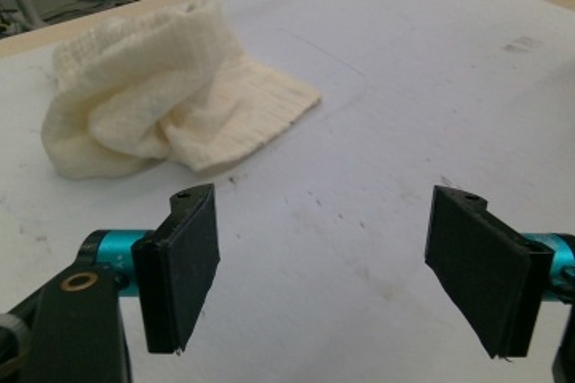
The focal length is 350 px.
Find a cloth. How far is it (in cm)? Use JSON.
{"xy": [165, 96], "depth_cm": 20.1}
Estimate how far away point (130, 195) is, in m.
0.219
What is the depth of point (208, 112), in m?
0.234
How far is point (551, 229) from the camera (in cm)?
21.9
